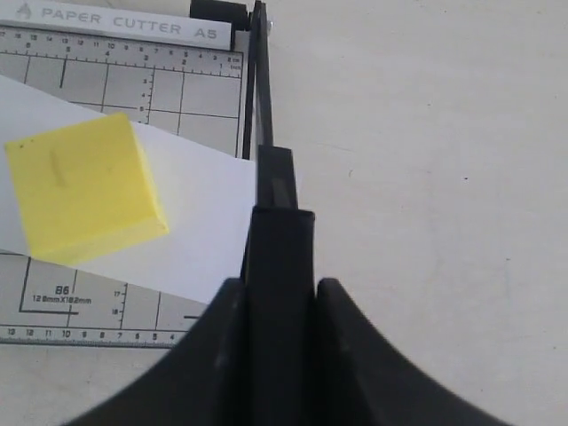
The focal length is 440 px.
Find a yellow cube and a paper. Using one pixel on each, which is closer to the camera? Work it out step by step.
Yellow cube: at (82, 177), depth ≈ 21.6 cm
Paper: at (206, 185), depth ≈ 28.2 cm
Depths: 21.6 < 28.2
Closer to the camera: yellow cube
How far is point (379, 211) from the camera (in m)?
0.330
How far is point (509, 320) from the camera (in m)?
0.322
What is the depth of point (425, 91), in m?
0.357
